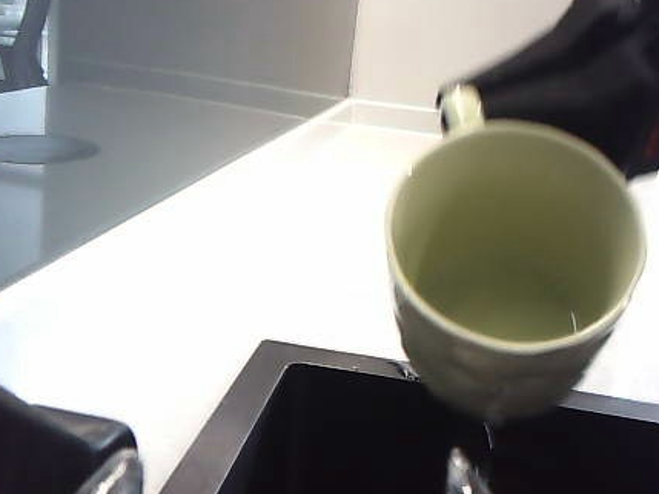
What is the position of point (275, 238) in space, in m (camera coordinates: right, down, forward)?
(-0.053, -0.009, 0.692)

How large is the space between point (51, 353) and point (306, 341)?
0.16 meters

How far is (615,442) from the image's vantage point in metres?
0.42

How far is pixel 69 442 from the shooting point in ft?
0.59

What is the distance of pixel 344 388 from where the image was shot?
442mm

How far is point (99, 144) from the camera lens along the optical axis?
1.574 ft

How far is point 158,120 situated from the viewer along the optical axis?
1.849 ft

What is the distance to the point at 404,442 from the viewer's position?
17.39 inches

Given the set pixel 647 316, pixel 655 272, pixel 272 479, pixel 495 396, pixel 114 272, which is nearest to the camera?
pixel 495 396

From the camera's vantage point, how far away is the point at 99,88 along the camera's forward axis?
467mm

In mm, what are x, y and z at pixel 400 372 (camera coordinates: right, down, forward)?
(45, 78, 442)

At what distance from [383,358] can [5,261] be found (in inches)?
9.19

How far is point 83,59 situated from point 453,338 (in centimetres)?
32.5

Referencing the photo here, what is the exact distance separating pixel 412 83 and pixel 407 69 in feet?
0.09

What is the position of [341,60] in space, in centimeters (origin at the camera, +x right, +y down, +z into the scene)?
(2.2, -33.8, 124.3)

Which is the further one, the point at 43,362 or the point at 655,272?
the point at 655,272

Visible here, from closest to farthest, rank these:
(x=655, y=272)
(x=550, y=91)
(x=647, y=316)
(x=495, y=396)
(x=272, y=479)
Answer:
(x=495, y=396) < (x=550, y=91) < (x=272, y=479) < (x=647, y=316) < (x=655, y=272)

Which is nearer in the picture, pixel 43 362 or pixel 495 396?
pixel 495 396

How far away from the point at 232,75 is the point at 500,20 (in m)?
0.74

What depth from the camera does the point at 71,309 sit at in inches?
17.18

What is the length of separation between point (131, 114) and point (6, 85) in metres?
0.14

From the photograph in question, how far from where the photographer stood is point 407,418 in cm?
43.7

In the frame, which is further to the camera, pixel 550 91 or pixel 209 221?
pixel 209 221
